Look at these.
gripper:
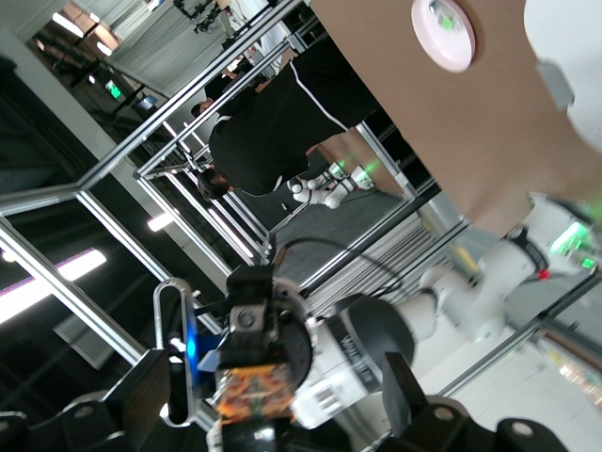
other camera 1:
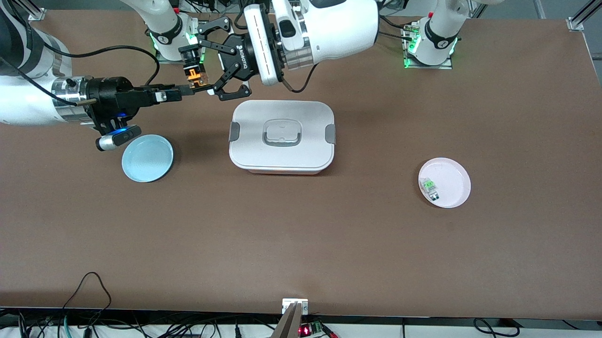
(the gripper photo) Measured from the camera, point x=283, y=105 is 1851 millimeters away.
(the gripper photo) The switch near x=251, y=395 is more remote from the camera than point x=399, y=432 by 147 millimeters.
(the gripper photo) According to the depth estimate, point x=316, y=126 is 1870 millimeters from the camera.
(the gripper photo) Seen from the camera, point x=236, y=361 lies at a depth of 267 millimeters.
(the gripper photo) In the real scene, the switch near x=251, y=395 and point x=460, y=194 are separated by 1389 millimeters, point to point.
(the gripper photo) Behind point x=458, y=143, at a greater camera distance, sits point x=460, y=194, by 300 millimeters.
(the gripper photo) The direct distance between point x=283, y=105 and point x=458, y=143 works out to 984 millimeters.
